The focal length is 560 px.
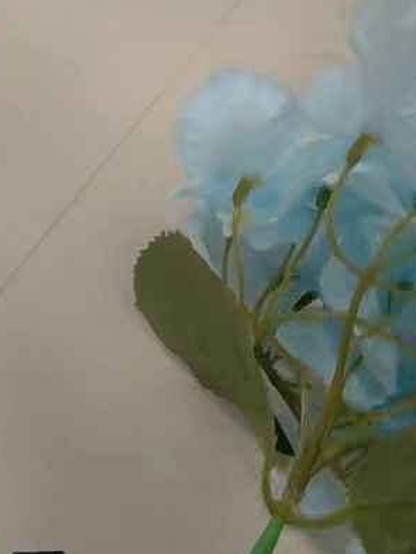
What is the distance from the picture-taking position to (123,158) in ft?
1.008

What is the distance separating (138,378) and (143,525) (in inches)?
2.46

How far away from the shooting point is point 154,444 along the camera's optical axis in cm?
23.8

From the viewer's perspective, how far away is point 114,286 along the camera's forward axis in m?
0.278

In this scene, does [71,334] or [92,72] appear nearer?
[71,334]

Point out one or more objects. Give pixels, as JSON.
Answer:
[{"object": "blue hydrangea", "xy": [358, 191]}]

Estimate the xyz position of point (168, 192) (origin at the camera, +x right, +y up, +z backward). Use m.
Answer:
(-0.020, 0.043, -0.285)

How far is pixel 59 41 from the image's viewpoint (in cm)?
37.2

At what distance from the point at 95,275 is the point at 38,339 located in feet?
0.145

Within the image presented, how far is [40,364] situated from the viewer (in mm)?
281

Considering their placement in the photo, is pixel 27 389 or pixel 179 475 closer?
pixel 179 475

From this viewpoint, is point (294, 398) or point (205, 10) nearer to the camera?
point (294, 398)

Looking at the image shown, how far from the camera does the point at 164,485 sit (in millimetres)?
229

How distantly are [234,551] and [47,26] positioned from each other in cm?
35.0

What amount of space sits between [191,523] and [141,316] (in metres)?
0.095

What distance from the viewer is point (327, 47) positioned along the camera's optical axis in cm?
27.4

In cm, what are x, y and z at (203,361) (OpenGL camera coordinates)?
(-0.2, -3.7, -23.9)

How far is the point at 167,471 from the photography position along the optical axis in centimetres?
23.1
